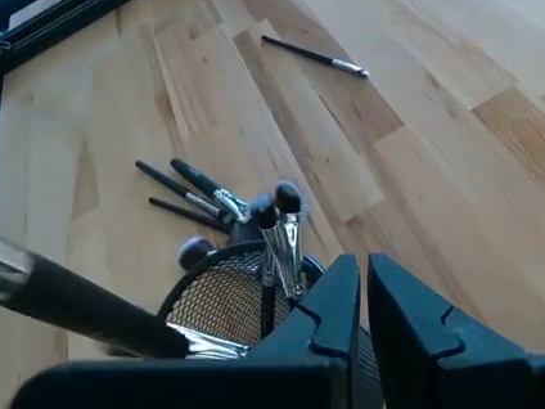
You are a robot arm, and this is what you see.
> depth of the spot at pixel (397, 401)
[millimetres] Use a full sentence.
The spot at pixel (397, 401) lies at roughly 75mm from the camera.
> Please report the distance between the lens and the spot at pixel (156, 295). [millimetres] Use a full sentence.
The camera is separated from the spot at pixel (156, 295) by 329mm.
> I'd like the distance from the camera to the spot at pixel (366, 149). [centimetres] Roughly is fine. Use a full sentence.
From where the picture was taken, the spot at pixel (366, 149) is about 31cm away.
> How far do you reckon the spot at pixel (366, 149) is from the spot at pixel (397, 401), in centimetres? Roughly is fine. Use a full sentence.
The actual distance between the spot at pixel (366, 149) and the spot at pixel (397, 401) is close to 26cm.
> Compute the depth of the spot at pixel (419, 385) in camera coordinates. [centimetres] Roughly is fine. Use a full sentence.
The z-distance from the camera to the spot at pixel (419, 385) is 6cm.
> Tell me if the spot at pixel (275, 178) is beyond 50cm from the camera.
No.
